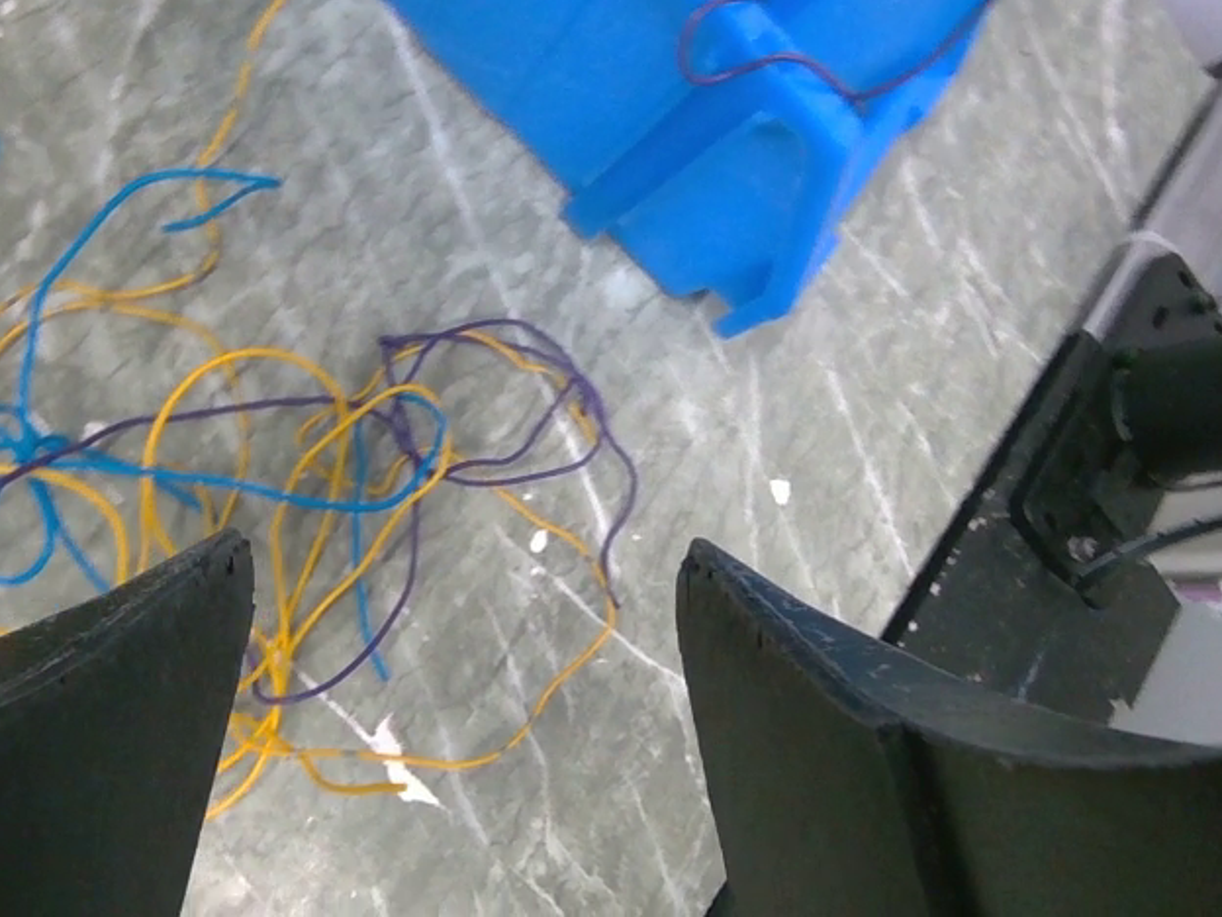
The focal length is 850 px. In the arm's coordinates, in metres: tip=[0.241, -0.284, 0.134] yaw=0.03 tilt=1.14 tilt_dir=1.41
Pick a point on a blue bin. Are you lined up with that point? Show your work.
Blue bin: at (711, 171)
Where the gripper would land, going straight down: (328, 585)
Offset right in the picture ≈ 0.094 m
Offset up in the picture ≈ 0.120 m
Picture right, in the arm's axes = (cos(yaw), sin(yaw)) = (cos(0.03), sin(0.03)) = (1.000, 0.030)
Picture up, in the arm's axes = (-sin(yaw), cos(yaw)) = (-0.030, 1.000)
Move = offset right × picture right + offset up × picture up = 0.094 × (1.000, 0.030) + 0.120 × (-0.030, 1.000) = (0.090, 0.123) m
New position = tip + move = (0.241, -0.284) + (0.090, 0.123) = (0.331, -0.161) m
Distance to move = √(0.090² + 0.123²) = 0.152 m
Lined up (within 0.02 m)? 0.152 ≥ 0.02, so no
